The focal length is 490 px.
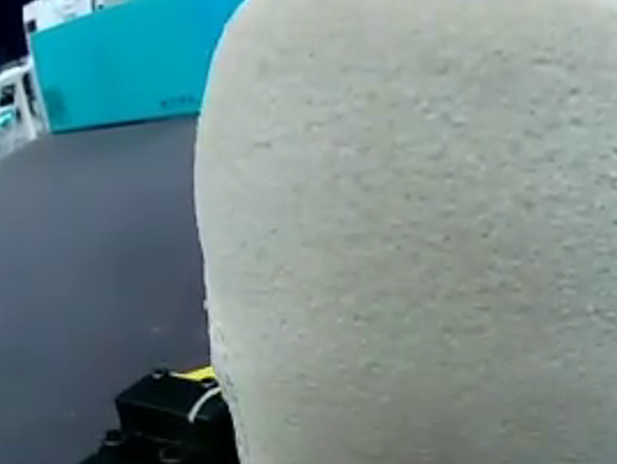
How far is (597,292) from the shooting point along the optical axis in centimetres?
4.1

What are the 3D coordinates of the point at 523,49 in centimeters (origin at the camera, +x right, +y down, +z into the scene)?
(1.9, -1.7, 4.0)

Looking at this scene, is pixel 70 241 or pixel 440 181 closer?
pixel 440 181

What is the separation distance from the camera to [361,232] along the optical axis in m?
0.05

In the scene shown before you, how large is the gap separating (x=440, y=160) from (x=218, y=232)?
2.6 centimetres

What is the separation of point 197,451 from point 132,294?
180mm

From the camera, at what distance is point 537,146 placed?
41 millimetres

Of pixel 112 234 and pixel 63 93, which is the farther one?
pixel 63 93

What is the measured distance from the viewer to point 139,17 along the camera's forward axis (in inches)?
18.95

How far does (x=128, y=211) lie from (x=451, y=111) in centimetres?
31.7

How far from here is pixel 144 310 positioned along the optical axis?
0.720ft

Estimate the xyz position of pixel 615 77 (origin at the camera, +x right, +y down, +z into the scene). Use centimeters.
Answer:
(2.9, -1.5, 3.9)

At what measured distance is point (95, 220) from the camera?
12.78 inches

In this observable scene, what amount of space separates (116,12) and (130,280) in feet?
1.24

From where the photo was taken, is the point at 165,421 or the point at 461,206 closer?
the point at 461,206

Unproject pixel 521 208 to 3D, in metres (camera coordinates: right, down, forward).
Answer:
(0.020, -0.002, 0.042)

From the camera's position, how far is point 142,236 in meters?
0.29

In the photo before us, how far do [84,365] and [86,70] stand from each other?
1.529ft

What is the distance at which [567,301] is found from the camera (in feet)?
0.14

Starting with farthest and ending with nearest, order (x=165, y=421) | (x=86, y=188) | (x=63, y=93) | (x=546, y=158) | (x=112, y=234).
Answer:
(x=63, y=93)
(x=86, y=188)
(x=112, y=234)
(x=165, y=421)
(x=546, y=158)

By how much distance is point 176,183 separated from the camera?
35.3 cm

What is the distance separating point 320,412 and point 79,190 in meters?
0.39

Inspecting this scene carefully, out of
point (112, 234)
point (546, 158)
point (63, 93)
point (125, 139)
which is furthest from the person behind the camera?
point (63, 93)
